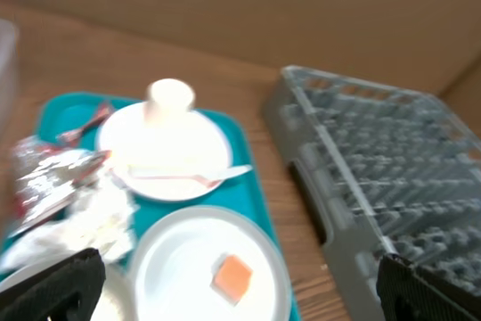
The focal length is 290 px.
Distance and direction, both horizontal and vertical, from the gripper's aim to the orange food square?

Left by 1.0 centimeters and down by 18.7 centimeters

how far to the plate near column 203, row 233 from the fingertips

About 28.3 centimeters

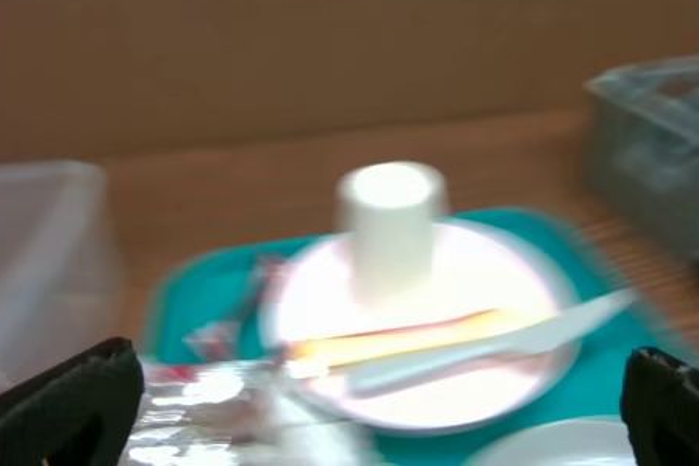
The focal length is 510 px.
Distance and direction, both horizontal and vertical, from the gripper's aim to the plate near column 577, row 441?

Right by 9.5 centimeters and down by 14.6 centimeters

